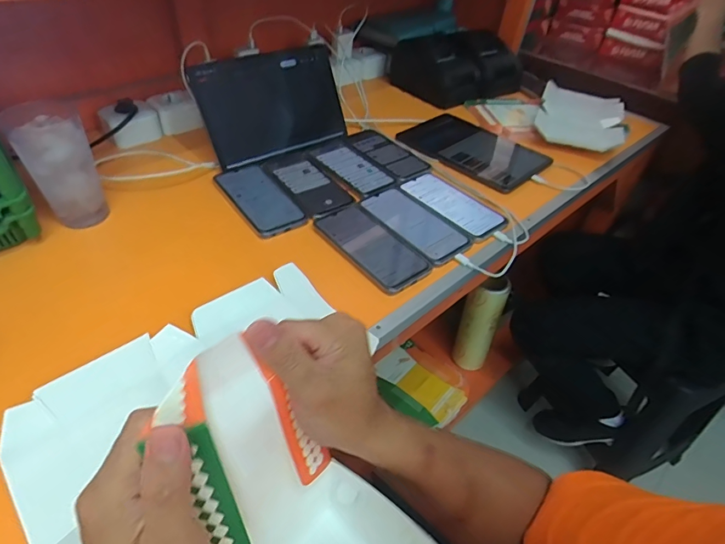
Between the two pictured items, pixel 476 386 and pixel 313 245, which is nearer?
pixel 313 245

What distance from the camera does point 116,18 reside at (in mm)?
743

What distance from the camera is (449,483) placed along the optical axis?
34.4 centimetres

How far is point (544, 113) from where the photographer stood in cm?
93.2

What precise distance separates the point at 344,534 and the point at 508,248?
17.32 inches

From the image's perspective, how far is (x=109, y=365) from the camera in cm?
42.9

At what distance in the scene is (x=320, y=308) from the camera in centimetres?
50.7

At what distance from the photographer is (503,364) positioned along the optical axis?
4.158ft

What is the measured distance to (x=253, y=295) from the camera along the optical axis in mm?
506

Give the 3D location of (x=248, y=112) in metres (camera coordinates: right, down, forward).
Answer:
(-0.183, -0.257, 0.704)

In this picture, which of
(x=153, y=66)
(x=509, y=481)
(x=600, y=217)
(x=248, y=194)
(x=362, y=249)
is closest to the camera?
(x=509, y=481)

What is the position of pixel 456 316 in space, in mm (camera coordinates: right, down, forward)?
(243, 116, 1130)

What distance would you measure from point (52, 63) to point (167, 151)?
217mm

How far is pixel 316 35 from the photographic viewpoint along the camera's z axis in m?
0.89

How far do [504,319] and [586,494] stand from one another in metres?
0.95

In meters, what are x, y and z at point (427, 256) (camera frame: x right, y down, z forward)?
(0.087, -0.021, 0.584)

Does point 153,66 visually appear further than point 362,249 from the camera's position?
Yes

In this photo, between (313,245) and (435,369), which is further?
(435,369)

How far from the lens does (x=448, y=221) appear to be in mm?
640

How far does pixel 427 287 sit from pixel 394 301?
0.05 m

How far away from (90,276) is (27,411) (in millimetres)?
200

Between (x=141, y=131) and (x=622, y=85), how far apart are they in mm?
1385

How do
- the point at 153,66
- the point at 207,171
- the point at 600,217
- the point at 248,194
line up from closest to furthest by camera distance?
the point at 248,194 < the point at 207,171 < the point at 153,66 < the point at 600,217
